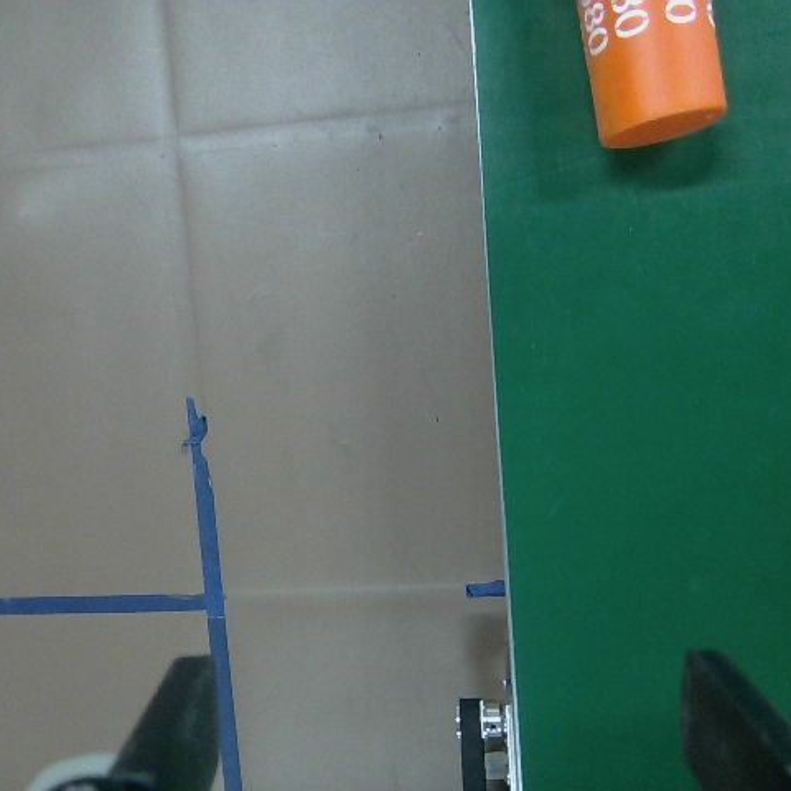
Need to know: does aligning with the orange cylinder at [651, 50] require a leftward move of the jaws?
no
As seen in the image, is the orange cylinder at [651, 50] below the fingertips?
no
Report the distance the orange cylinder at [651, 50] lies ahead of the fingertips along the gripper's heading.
approx. 0.119 meters
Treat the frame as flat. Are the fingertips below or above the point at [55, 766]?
above
